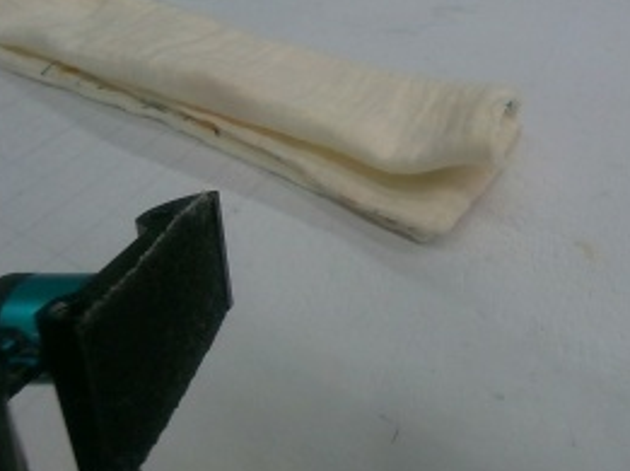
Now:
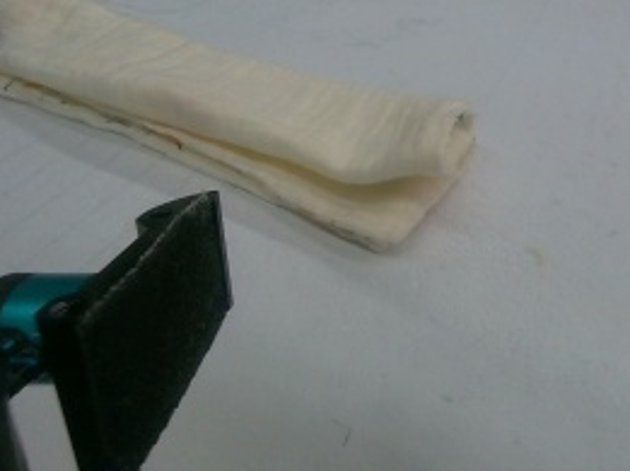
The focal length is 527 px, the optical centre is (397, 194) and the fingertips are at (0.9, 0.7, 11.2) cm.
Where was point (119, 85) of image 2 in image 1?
[158, 69]
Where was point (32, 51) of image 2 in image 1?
[70, 36]
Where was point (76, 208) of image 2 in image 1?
[114, 194]
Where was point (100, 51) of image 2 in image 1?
[136, 36]
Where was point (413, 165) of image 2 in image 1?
[463, 154]
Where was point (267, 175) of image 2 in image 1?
[308, 163]
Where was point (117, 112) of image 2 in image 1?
[154, 97]
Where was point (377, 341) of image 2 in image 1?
[424, 335]
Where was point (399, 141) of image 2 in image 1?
[446, 129]
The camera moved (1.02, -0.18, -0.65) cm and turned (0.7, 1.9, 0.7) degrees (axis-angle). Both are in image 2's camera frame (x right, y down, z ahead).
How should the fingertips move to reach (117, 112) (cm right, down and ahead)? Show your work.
Match in image 1: (154, 97)
Lens distortion: small
Corrected for the turn = (154, 97) rotated by (-0.7, -1.9, -0.7) degrees = (132, 105)
Shift in x = 132 - 117 = 15 px
Pixels from centre = 132 - 397 = -265 px
Depth = (focal length × move right - pixels from centre × move ahead) / shift = (527 × 1.02 - (-265) × (-0.65)) / 15 = (537.54 - 172.25) / 15 = 365.29 / 15 = 24.4 cm
Right of the camera = (x - centre x) × depth / focal length = (117 - 397) × 24.4 / 527 = -13.0 cm
Down from the camera = (y - centre y) × depth / focal length = (112 - 194) × 24.4 / 527 = -3.8 cm
From the fingertips = (right, down, depth) - fingertips = (-13.0, -3.8, 24.4) - (0.9, 0.7, 11.2) = (-13.9, -4.5, 13.2) cm
Is that point where the fingertips would close? no
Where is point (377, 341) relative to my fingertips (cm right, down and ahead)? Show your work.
Match in image 1: (424, 335)
Lens distortion: small
Corrected for the turn = (424, 335) rotated by (-0.7, -1.9, -0.7) degrees = (408, 342)
Shift in x = 408 - 377 = 31 px
Pixels from centre = 408 - 397 = 11 px
Depth = (focal length × move right - pixels from centre × move ahead) / shift = (527 × 1.02 - 11 × (-0.65)) / 31 = (537.54 - (-7.15)) / 31 = 544.69 / 31 = 17.6 cm
Right of the camera = (x - centre x) × depth / focal length = (377 - 397) × 17.6 / 527 = -0.7 cm
Down from the camera = (y - centre y) × depth / focal length = (341 - 194) × 17.6 / 527 = 4.9 cm
From the fingertips = (right, down, depth) - fingertips = (-0.7, 4.9, 17.6) - (0.9, 0.7, 11.2) = (-1.6, 4.2, 6.4) cm
Is that point where the fingertips would close? no
